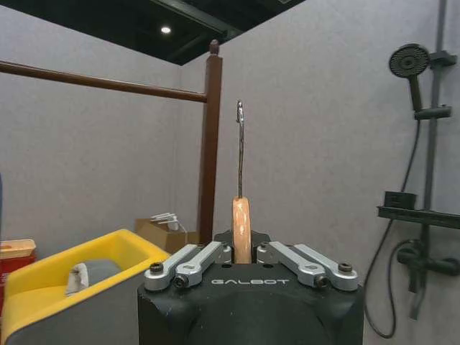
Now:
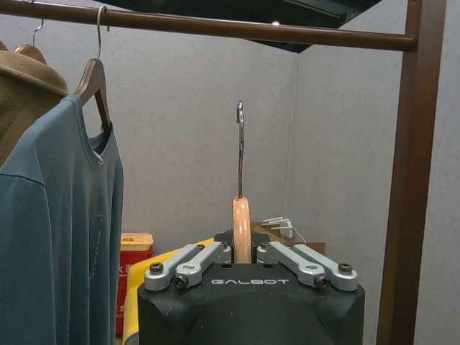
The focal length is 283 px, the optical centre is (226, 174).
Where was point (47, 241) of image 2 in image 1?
out of view
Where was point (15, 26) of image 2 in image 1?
out of view
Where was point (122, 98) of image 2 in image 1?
out of view
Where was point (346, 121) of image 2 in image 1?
hidden
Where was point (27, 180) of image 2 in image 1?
out of view
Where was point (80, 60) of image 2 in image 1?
out of view
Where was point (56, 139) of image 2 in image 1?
out of view
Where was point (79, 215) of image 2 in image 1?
out of view
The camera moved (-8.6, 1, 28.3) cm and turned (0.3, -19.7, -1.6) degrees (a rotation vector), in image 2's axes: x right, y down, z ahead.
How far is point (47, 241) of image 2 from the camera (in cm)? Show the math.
Match in image 1: out of view, so can't triangulate
Depth by eye: about 24.4 cm
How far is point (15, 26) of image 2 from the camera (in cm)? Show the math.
Match in image 1: out of view, so can't triangulate
Depth by eye: about 143.6 cm
